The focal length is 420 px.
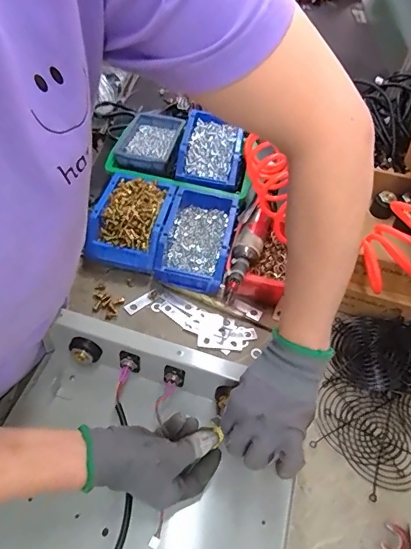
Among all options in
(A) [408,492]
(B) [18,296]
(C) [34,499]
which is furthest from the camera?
(A) [408,492]

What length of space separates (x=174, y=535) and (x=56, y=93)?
424 mm

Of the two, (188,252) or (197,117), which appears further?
(197,117)

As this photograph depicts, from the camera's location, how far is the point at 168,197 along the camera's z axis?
666 millimetres

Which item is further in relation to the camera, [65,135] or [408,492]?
[408,492]

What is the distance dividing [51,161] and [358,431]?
47.2cm

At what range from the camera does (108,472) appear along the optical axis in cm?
36.7

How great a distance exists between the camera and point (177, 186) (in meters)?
0.688

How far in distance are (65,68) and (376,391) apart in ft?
1.706

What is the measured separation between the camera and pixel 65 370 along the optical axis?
1.715 feet

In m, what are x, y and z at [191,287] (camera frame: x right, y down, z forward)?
(-0.021, 0.020, 0.633)

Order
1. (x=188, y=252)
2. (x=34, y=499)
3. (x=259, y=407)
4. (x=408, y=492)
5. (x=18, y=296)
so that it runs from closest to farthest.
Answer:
1. (x=18, y=296)
2. (x=259, y=407)
3. (x=34, y=499)
4. (x=408, y=492)
5. (x=188, y=252)

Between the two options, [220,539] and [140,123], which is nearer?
[220,539]

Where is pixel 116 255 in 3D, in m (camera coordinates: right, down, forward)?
(-0.133, -0.028, 0.627)

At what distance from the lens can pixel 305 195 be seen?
1.032 ft

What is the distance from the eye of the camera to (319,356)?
0.391 m

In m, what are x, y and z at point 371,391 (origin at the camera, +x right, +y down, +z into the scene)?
(0.220, 0.155, 0.559)

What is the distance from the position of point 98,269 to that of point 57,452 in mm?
340

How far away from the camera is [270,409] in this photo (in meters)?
0.385

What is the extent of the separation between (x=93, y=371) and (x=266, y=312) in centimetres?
26.2

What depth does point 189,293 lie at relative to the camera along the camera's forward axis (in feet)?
2.071

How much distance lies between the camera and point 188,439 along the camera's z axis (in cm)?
42.7

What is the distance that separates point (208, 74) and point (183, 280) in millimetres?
394
